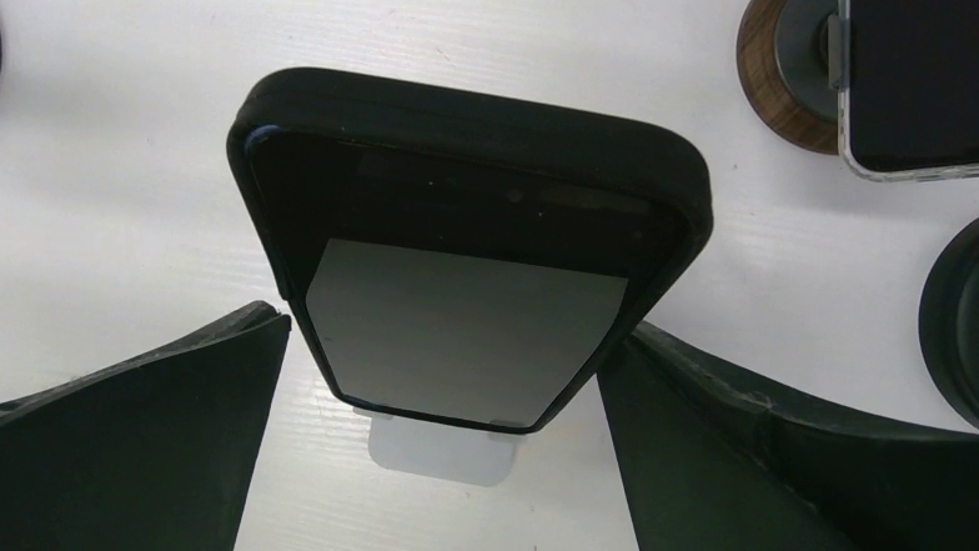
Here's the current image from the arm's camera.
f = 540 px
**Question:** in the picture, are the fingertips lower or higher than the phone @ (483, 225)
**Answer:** lower

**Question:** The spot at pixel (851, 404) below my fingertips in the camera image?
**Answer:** yes

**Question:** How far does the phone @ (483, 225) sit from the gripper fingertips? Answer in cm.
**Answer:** 6.9 cm

